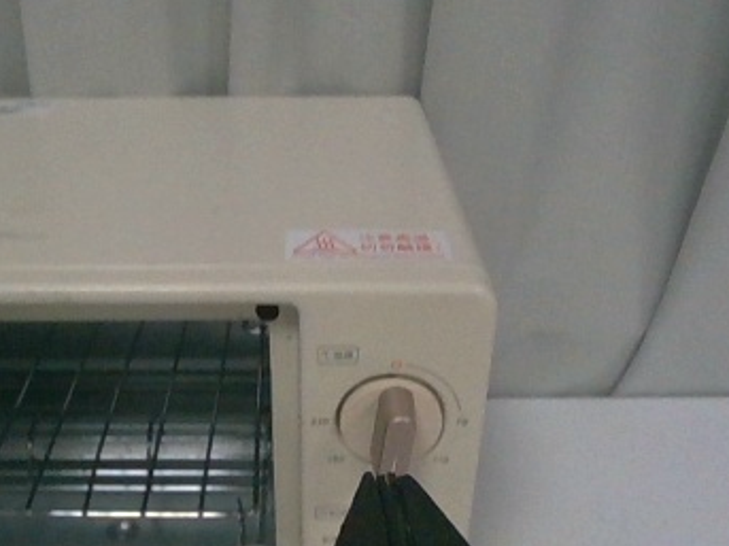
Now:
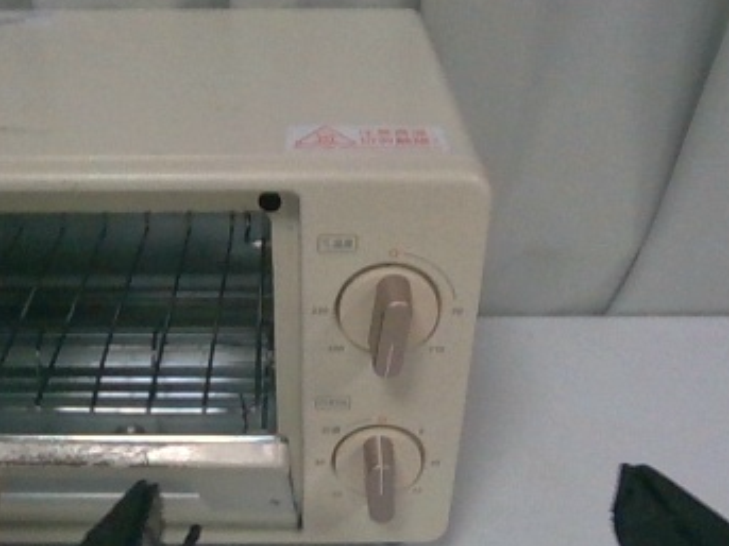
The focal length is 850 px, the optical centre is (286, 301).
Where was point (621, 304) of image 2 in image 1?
[628, 385]
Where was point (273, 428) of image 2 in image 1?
[271, 540]
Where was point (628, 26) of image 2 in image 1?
[630, 112]
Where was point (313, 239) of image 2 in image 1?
[313, 350]
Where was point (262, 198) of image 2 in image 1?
[259, 309]
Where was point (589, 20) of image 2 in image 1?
[591, 106]
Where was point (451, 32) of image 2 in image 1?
[452, 120]
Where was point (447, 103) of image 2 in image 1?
[449, 203]
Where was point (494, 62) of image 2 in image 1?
[496, 148]
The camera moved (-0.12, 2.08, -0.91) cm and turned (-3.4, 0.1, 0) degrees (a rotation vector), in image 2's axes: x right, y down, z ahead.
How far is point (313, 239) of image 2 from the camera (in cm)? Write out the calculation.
Same point in image 1: (313, 350)
Lens distortion: small
Corrected for the turn = (313, 350) rotated by (3.4, -0.1, 0) degrees = (311, 300)
Shift in y = 300 - 239 = 61 px
Pixels from centre = 300 - 301 = -1 px
Depth = (focal length * move down - pixels from centre * move ahead) / shift = (850 * 2.08 - (-1) * (-0.91)) / 61 = (1768 - 0.91) / 61 = 1767.09 / 61 = 29.0 cm
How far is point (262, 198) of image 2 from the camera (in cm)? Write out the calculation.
Same point in image 1: (259, 309)
Lens distortion: small
Corrected for the turn = (259, 309) rotated by (3.4, -0.1, 0) degrees = (257, 259)
Shift in y = 259 - 198 = 61 px
Pixels from centre = 259 - 301 = -42 px
Depth = (focal length * move down - pixels from centre * move ahead) / shift = (850 * 2.08 - (-42) * (-0.91)) / 61 = (1768 - 38.22) / 61 = 1729.78 / 61 = 28.4 cm
